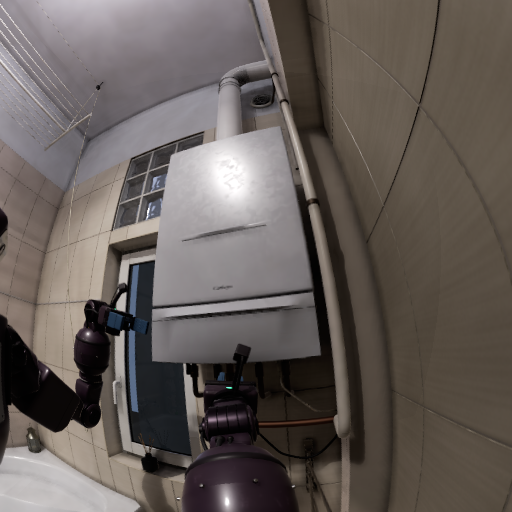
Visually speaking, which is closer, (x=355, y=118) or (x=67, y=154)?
(x=355, y=118)

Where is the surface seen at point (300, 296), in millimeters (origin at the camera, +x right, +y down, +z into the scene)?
(102, 93, 529)

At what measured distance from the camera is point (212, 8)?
95.5cm

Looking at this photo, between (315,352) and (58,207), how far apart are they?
219.3cm

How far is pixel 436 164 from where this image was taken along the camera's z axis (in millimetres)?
221

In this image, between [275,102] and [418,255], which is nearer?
[418,255]

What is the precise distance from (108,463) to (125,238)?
123.8cm

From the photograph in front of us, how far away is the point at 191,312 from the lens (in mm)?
556

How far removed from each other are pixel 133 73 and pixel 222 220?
179.5cm

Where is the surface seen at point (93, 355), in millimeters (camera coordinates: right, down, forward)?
(-478, 293, 535)

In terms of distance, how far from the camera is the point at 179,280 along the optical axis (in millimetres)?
620

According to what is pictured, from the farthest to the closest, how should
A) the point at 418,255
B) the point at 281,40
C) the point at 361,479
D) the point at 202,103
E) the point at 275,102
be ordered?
the point at 202,103
the point at 275,102
the point at 281,40
the point at 361,479
the point at 418,255

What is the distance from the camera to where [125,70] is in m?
1.283

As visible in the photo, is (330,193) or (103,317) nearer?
(103,317)

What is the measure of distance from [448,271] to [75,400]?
0.859 m

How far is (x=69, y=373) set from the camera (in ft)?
3.029

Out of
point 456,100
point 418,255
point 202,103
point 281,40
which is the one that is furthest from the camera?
point 202,103

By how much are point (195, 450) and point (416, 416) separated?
2.976 feet

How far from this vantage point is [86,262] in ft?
3.809

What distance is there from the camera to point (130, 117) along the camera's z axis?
1739 millimetres

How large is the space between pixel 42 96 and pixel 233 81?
1845 millimetres

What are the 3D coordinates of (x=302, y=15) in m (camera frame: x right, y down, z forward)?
(0.148, -0.765, 0.457)

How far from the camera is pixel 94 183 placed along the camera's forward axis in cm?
144.9
